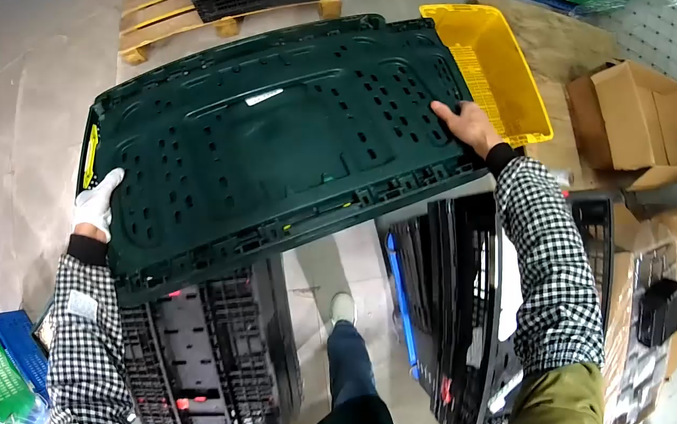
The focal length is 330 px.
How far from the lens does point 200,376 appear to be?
2.130ft

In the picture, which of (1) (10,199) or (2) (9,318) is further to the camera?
(1) (10,199)

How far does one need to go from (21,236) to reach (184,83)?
1.550 metres

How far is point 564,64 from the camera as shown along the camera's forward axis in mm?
1271

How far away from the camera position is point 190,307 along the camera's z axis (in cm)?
65.2

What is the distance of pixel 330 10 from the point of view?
4.103 ft

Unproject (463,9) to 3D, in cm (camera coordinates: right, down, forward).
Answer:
(52.2, -80.3, 106.6)

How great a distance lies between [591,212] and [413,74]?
596 mm

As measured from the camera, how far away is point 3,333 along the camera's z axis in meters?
0.895

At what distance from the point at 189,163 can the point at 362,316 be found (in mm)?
1041

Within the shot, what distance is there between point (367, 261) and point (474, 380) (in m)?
0.726

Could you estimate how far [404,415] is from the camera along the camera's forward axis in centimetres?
130.1

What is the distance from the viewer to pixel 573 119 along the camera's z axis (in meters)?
1.270

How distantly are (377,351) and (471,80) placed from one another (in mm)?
1285

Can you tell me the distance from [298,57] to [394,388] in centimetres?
134.0

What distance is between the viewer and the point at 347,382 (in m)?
0.701

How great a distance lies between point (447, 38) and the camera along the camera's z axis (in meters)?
1.267

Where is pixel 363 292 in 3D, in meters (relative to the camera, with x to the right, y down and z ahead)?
(0.102, 0.318, 1.290)

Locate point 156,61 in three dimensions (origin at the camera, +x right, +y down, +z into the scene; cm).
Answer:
(-85.8, -77.1, 132.6)
